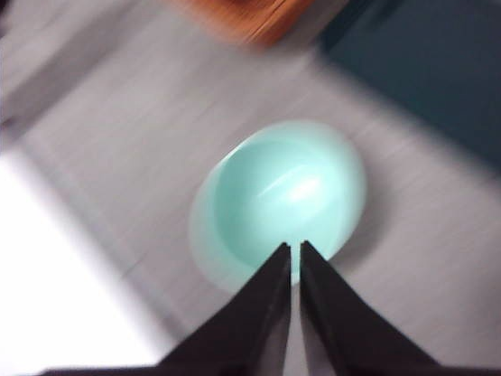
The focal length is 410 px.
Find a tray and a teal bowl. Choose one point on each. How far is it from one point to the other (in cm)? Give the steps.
Tray: pixel (458, 78), depth ≈ 38.3 cm
Teal bowl: pixel (279, 202), depth ≈ 36.9 cm
Offset in the image plane ≈ 20.3 cm
Depth offset = 38.3 − 36.9 = 1.4 cm
Straight-line distance = √(offset in the image plane² + depth offset²) = √(20.3² + 1.4²) = 20.3 cm
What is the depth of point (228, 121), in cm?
41.7
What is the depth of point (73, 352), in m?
0.344
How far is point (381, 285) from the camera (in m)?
0.324
